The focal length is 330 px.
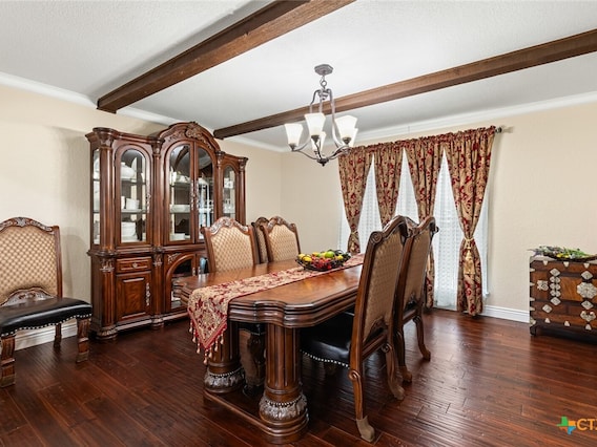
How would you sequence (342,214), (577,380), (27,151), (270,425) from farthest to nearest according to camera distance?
(342,214) → (27,151) → (577,380) → (270,425)

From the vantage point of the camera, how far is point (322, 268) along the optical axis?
2514mm

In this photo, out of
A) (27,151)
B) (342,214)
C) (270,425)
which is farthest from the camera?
(342,214)

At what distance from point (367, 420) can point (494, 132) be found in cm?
323

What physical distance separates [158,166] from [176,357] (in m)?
1.90

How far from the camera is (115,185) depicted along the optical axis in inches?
129

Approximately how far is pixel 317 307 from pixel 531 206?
3059 mm

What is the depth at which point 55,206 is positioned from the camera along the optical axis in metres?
3.22

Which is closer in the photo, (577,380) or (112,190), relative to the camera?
(577,380)

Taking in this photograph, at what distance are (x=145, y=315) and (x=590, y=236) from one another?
447cm

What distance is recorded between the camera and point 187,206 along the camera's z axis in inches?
152

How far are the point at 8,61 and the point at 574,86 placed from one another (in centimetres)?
471

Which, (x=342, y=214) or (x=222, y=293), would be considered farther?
(x=342, y=214)

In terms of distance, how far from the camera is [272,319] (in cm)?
165

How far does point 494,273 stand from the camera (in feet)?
12.2

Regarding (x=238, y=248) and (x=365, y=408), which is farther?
(x=238, y=248)

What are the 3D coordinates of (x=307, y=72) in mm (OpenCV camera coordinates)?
(75, -1224, 2714)

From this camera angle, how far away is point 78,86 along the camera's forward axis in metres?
3.09

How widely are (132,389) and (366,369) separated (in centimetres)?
162

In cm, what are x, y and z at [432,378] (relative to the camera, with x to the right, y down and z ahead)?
(95, 109, 232)

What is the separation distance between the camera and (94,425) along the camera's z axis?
188 centimetres

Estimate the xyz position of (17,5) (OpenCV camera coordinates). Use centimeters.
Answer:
(-157, -122, 194)

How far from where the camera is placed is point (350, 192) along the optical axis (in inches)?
183
